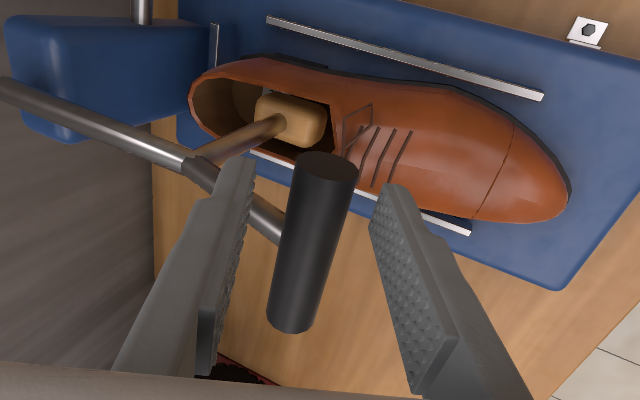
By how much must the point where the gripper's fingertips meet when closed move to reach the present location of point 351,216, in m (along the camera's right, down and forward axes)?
(0.041, 0.027, 0.298)

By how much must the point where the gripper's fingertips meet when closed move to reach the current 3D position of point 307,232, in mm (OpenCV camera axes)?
(-3, 19, -13)

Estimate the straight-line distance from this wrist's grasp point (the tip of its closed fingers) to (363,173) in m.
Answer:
0.121

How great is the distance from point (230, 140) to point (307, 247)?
0.345 feet

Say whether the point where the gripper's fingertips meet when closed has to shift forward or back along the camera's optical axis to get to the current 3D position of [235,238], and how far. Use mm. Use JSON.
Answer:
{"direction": "back", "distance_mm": 57}

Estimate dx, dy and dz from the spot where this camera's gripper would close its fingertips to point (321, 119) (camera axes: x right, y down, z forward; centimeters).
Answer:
(0.3, -5.5, 13.0)

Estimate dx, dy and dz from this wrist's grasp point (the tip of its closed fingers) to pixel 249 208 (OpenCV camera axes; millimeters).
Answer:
(-21, 10, -27)

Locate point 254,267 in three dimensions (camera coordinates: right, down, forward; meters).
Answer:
(-0.100, 0.103, 0.544)

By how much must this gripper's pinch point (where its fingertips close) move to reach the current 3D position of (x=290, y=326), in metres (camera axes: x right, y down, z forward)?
(-0.011, 0.063, 0.013)

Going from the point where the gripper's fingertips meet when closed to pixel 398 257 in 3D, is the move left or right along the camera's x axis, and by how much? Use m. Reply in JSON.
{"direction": "right", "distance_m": 0.026}

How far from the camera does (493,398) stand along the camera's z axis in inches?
2.53

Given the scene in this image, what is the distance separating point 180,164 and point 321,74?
152 millimetres

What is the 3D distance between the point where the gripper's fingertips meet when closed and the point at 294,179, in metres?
0.017

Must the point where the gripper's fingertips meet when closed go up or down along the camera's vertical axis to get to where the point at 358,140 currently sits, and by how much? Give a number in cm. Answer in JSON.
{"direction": "up", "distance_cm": 3.4}

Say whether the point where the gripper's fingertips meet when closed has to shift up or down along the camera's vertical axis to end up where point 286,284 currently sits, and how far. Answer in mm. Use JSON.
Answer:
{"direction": "down", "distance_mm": 42}

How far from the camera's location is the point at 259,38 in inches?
13.05

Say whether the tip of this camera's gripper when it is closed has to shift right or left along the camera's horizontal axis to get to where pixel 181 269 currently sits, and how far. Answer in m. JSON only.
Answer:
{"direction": "left", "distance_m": 0.027}

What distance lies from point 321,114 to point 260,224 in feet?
0.477

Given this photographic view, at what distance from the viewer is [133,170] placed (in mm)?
507

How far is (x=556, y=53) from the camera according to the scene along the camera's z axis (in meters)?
0.257
